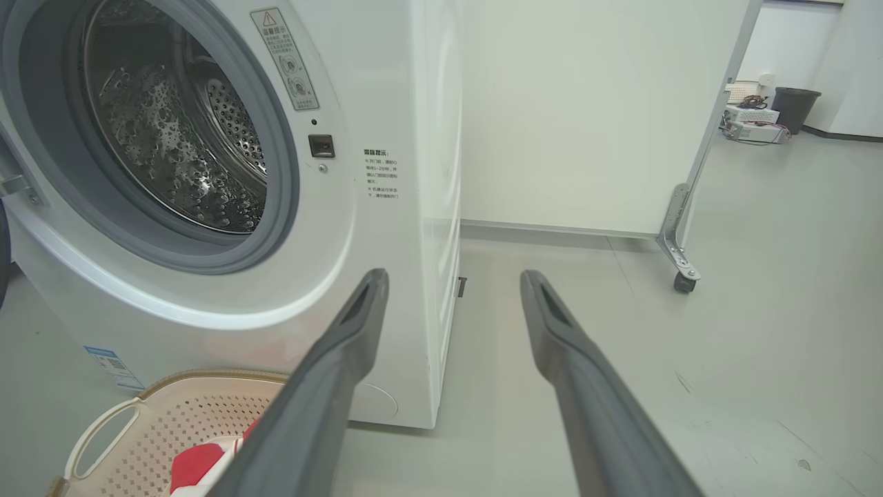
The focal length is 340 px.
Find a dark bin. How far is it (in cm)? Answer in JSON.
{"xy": [795, 99], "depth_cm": 205.0}
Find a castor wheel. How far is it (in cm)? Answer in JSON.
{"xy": [685, 284], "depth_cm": 84.0}
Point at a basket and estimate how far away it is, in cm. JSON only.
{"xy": [194, 409], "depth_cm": 50.7}
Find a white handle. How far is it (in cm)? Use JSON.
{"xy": [130, 402], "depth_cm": 43.6}
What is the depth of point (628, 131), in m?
0.830
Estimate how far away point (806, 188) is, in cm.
140.2
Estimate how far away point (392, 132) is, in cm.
27.9
